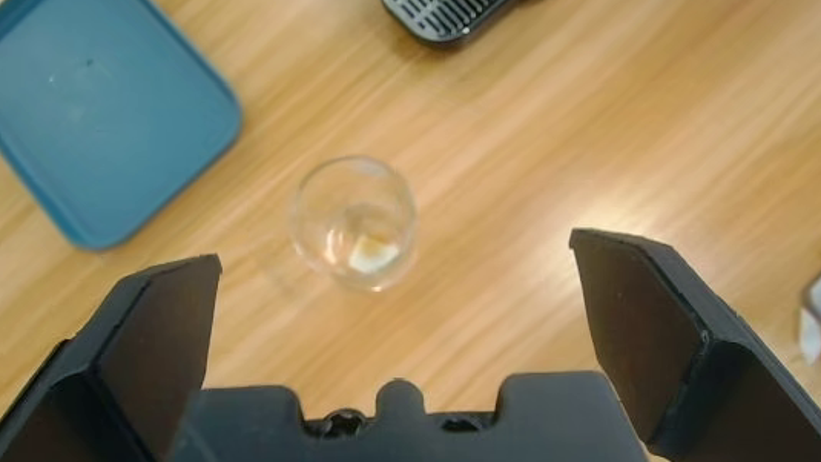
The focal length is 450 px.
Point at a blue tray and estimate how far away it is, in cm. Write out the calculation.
Pixel: (108, 114)
Edges: (12, 166), (171, 24)
Span in the image = sqrt((171 - 12)^2 + (166 - 24)^2) = 213 px
True span ≈ 17.0 cm
Depth = focal length * true span / span in the image = 450 * 17.0 / 213 = 35.9 cm
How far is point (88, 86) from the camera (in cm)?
36.1
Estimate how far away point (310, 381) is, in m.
0.326
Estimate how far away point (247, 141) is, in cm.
34.8
